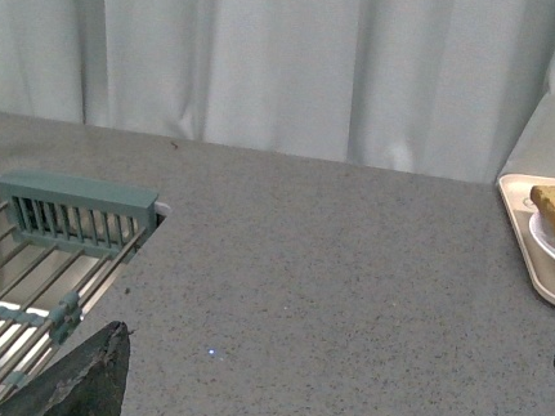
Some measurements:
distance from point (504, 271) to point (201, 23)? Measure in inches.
Approximately 18.6 inches.
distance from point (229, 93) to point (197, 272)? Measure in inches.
Approximately 12.0 inches.
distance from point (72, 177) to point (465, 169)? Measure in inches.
Approximately 19.4 inches.
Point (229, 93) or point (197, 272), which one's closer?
Point (197, 272).
